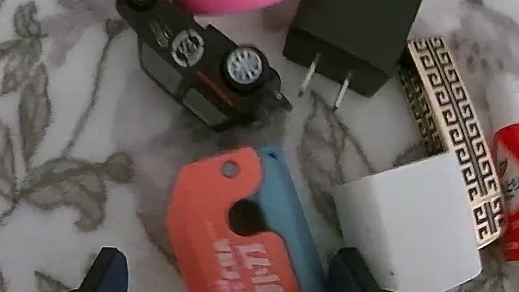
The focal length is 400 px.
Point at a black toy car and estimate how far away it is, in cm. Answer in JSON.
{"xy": [203, 60], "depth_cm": 11.5}
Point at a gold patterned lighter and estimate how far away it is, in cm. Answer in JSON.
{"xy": [454, 143], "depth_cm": 12.3}
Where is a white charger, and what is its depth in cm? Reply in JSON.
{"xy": [409, 227], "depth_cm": 10.6}
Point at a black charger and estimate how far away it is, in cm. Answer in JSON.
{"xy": [357, 11], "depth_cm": 12.1}
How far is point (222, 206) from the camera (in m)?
0.112
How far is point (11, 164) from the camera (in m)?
0.138
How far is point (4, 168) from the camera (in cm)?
13.8
